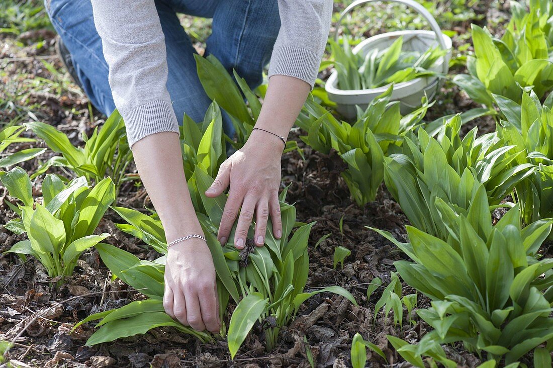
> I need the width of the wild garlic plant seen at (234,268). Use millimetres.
352 mm
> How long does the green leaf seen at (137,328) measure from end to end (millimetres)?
172 mm
